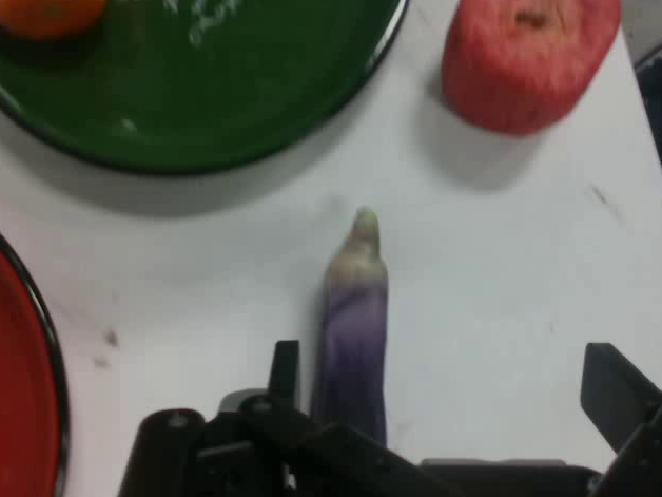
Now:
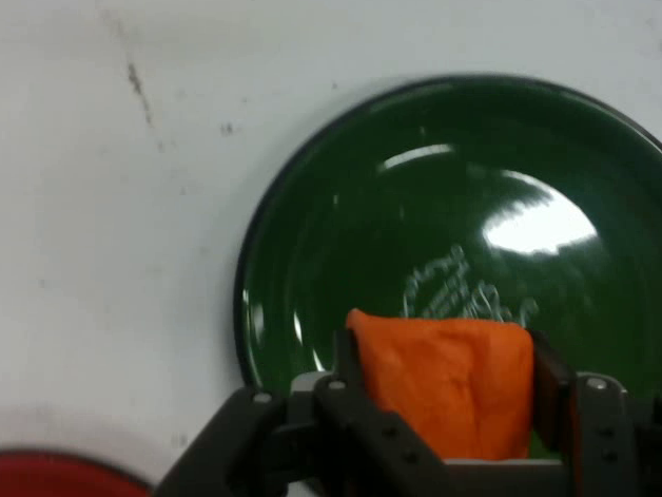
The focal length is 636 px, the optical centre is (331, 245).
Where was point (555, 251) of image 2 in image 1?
out of view
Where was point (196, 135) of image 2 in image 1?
out of view
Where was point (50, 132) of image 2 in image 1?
out of view
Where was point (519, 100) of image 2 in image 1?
out of view
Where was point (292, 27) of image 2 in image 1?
out of view
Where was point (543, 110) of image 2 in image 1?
out of view
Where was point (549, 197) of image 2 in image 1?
out of view
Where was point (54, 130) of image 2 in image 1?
out of view
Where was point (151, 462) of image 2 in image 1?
out of view
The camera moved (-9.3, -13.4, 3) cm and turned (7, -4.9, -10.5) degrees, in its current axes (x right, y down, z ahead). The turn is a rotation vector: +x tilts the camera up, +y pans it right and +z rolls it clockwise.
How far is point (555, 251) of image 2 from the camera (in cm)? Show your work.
Same point in image 1: out of view, so can't triangulate
Estimated depth ≈ 31.0 cm
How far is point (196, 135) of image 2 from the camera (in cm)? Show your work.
Same point in image 1: out of view, so can't triangulate
Estimated depth ≈ 34.0 cm
